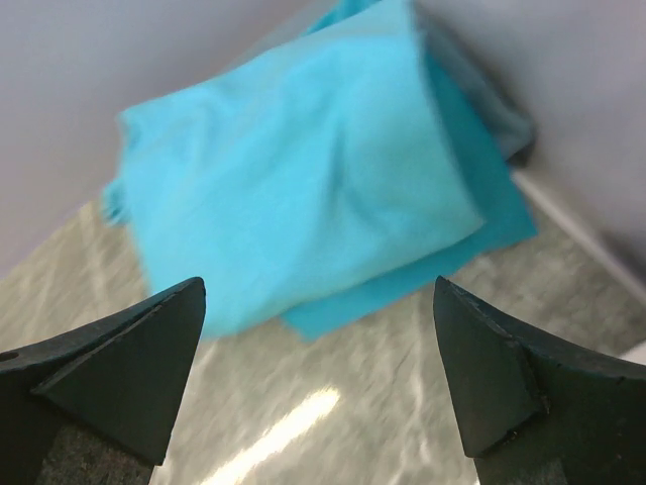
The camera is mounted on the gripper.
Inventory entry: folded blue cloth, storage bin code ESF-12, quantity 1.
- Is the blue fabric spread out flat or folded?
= It is loosely folded, with layers overlapping.
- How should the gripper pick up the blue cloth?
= Pinch it gently through all its layers and lift slowly so that it doesn't come unfolded.
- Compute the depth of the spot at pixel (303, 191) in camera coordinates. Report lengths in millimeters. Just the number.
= 256
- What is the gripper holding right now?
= The gripper isn't holding anything; its jaws are open and empty.
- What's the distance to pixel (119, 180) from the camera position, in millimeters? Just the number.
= 322
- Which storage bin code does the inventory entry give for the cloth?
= The entry gives the storage bin code as ESF-12.
